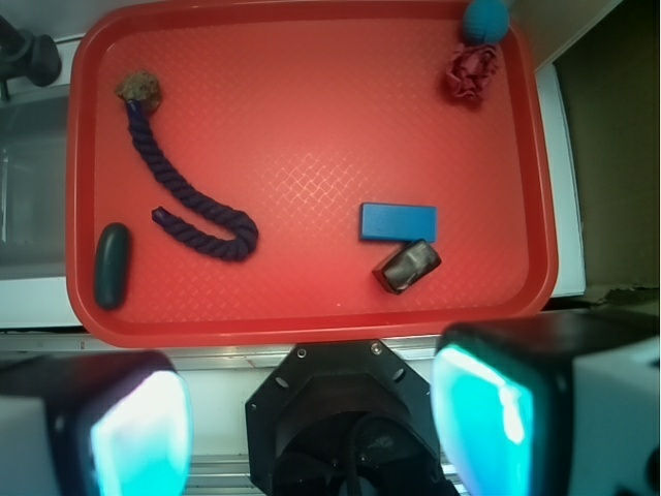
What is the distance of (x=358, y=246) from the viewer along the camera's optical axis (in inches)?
10.94

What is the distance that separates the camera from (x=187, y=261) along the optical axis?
27.7 centimetres

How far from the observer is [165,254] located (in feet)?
0.91

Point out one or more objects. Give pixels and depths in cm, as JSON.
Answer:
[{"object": "rock", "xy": [138, 90], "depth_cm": 26.4}]

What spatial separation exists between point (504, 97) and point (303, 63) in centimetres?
17.9

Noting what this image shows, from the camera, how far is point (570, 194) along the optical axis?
294mm

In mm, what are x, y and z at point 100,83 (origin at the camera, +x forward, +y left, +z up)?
(288, 191, 152)

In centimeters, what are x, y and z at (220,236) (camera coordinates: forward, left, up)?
(27.8, 7.6, 1.4)

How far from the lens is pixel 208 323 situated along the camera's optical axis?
10.62 inches

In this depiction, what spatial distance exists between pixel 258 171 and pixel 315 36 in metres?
0.13

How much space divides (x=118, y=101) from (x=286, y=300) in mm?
228

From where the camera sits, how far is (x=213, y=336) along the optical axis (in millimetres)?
258

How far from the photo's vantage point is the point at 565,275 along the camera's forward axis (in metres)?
0.29

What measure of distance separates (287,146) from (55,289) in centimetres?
24.2

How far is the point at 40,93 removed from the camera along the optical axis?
29.3 cm
